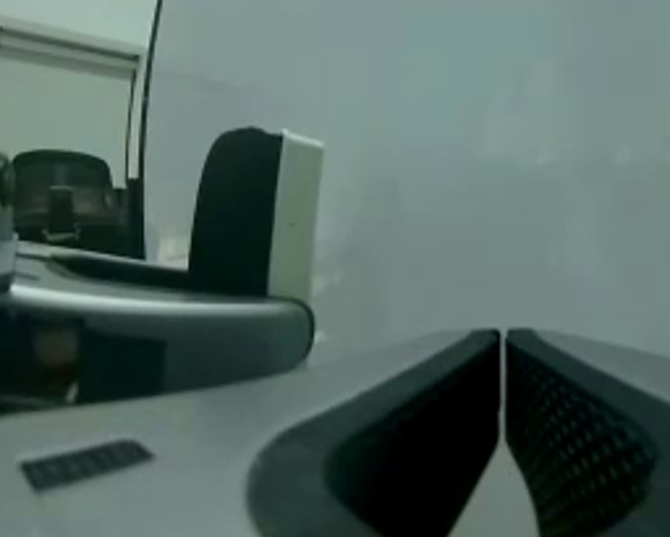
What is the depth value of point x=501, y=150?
~19.3cm
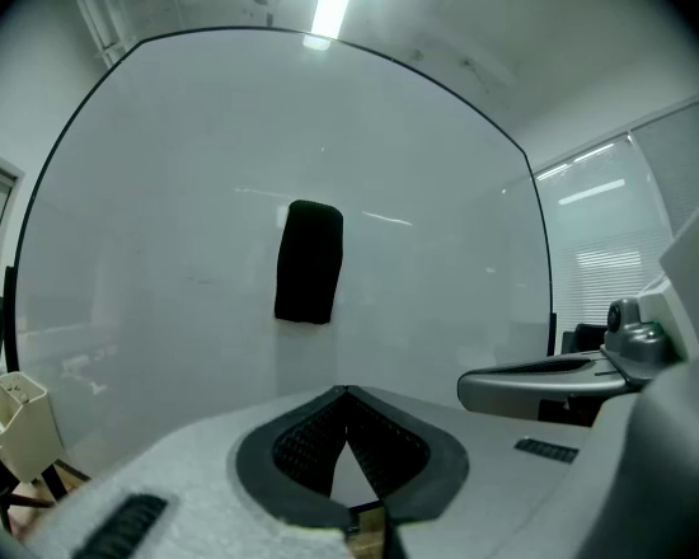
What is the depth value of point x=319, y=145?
~20.9cm
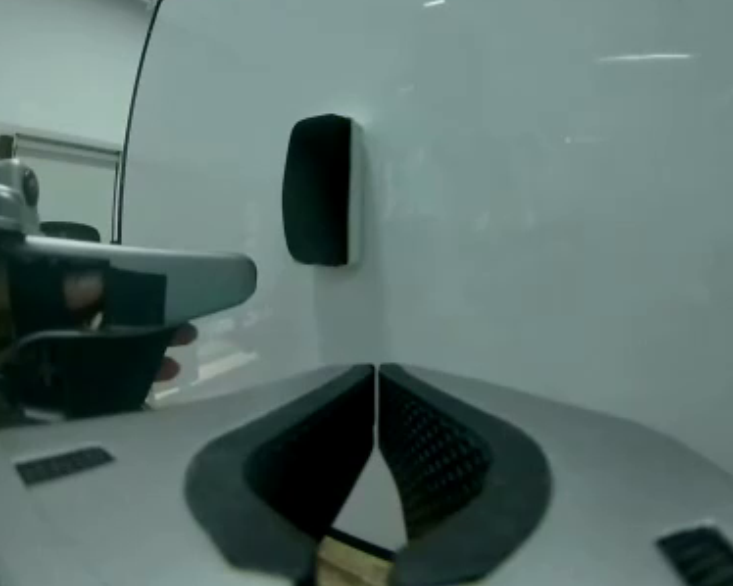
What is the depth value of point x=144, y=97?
~40.2cm
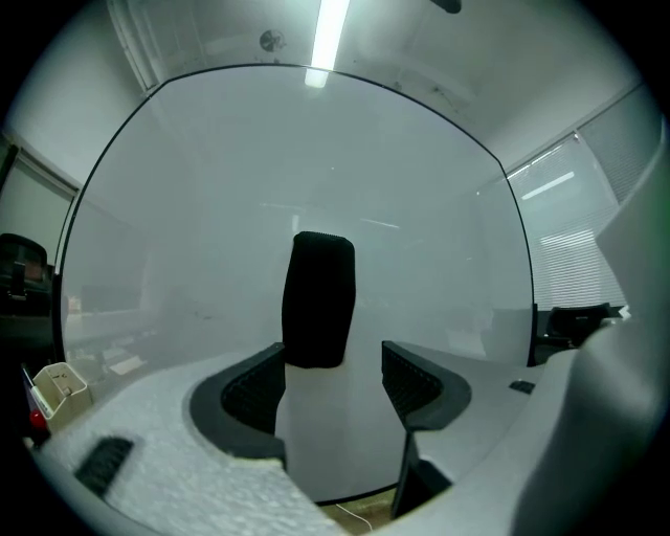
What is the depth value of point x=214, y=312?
~11.6cm
